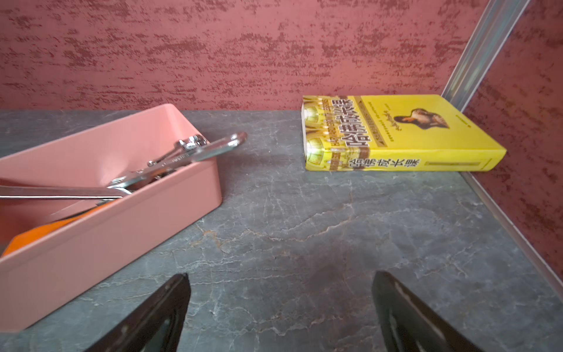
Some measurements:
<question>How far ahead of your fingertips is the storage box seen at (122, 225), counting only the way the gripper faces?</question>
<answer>Around 3.2 in forward.</answer>
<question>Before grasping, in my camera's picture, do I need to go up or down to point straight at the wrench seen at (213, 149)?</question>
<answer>Looks like up.</answer>
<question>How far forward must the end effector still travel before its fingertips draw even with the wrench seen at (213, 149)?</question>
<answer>4.7 in in the pointing direction.</answer>
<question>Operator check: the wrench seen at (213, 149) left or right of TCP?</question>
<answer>Left, that's it.</answer>
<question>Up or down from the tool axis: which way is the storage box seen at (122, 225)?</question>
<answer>It's down in the gripper's frame.</answer>
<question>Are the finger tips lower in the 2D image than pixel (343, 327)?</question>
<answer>No.</answer>
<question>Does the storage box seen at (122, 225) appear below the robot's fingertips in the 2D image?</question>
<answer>No.</answer>
